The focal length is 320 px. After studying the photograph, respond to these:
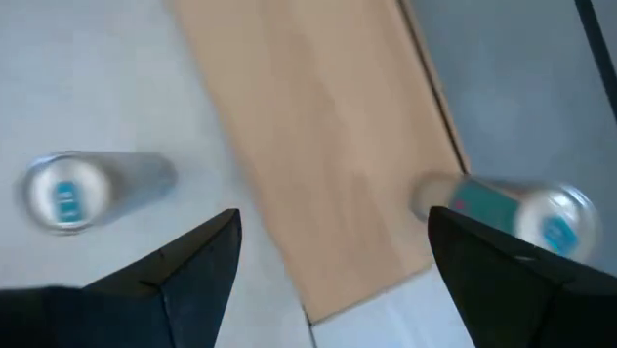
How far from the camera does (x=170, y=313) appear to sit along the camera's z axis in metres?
0.06

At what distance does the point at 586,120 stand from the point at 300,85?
1.186ft

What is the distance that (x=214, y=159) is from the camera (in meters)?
0.33

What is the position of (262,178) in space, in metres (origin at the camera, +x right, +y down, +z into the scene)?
(-0.043, 0.004, 0.291)

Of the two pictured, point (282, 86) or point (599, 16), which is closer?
point (282, 86)

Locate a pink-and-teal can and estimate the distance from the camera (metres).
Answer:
(523, 213), 0.186 metres

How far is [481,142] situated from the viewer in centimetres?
36.6

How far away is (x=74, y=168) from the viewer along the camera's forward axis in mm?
184

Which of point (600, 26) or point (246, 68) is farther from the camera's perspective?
point (600, 26)

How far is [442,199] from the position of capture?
0.27 m

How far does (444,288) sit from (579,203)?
0.724 ft

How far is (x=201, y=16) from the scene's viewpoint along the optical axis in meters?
0.28

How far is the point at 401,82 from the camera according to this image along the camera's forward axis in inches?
11.89

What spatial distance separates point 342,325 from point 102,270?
0.26 m

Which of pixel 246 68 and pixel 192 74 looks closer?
pixel 246 68

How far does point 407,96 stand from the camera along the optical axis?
30.3cm

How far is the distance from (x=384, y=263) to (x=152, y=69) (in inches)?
11.84

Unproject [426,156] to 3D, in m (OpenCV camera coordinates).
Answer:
(0.115, -0.017, 0.308)

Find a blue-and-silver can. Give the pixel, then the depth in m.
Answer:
[62, 190], 0.184 m
